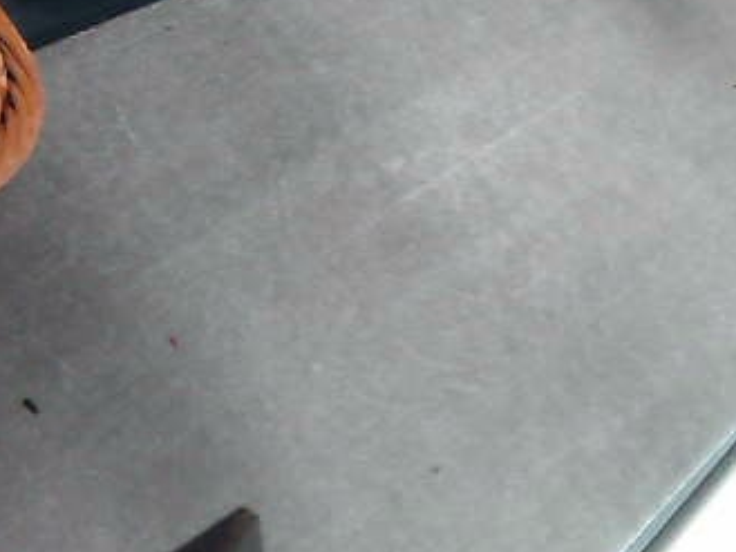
Q: Tell me the distance from the viewpoint to the surface at (703, 175). Reply in plain English.
A: 419 mm, roughly.
Q: I want to know how far the surface at (218, 5) is from the camera. Reply in plain English.
A: Looks like 374 mm.
Q: Farther one, the surface at (667, 262) or the surface at (30, 159)? Reply in plain English.
A: the surface at (667, 262)
Q: I'd like the distance from the camera to the surface at (569, 233). Reply in plain English.
A: Its depth is about 385 mm.
Q: Distance of the surface at (287, 90) from camera < 200 mm? Reply YES or NO.
A: NO
Q: If I'm looking through this camera, how far away is the surface at (728, 204)? Reply in plain English.
A: About 417 mm.
